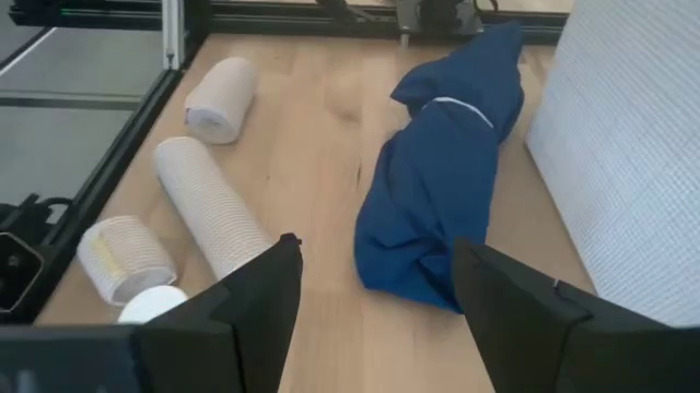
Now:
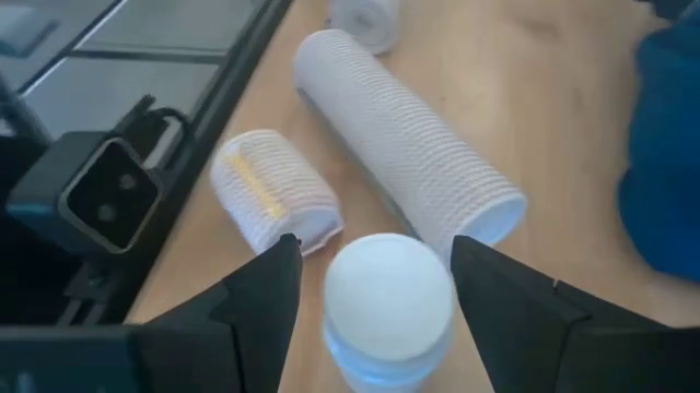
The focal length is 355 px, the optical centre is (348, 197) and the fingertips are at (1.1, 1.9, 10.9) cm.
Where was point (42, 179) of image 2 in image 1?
out of view
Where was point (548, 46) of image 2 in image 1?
[350, 131]
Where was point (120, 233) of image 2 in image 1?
[6, 298]
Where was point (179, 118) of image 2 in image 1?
[66, 202]
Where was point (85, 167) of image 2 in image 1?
out of view
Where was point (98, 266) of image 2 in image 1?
out of view
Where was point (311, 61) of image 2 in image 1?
[163, 162]
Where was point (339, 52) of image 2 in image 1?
[182, 156]
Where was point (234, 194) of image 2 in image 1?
[93, 264]
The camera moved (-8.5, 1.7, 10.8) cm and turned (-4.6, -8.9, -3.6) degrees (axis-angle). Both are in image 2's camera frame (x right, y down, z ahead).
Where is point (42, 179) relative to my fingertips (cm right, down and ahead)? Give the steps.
In image 1: out of view, so can't triangulate
Depth by eye: about 14.3 cm
Right of the camera: about -12.5 cm
Down from the camera: about -0.7 cm
Offset = (right, down, depth) - fingertips = (-12.5, -0.7, 14.3) - (1.1, 1.9, 10.9) = (-13.6, -2.6, 3.4) cm
Between the fingers? no
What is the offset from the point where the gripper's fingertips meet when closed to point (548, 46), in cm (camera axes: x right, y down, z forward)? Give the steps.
In image 1: (350, 131)
Lens distortion: small
Without the rotation = (350, 131) rotated by (4.6, 8.9, 3.6) degrees = (411, 102)
Shift in x = 411 - 548 = -137 px
Pixels from centre = 411 - 348 = 63 px
Depth = (focal length * move right - pixels from centre * move ahead) / shift = (355 * (-8.5) - 63 * 10.8) / (-137) = (-3017.5 - 680.4) / (-137) = -3697.9 / (-137) = 27.0 cm
Right of the camera: about 15.4 cm
Down from the camera: about -11.7 cm
Offset = (right, down, depth) - fingertips = (15.4, -11.7, 27.0) - (1.1, 1.9, 10.9) = (14.3, -13.6, 16.1) cm
Between the fingers? no
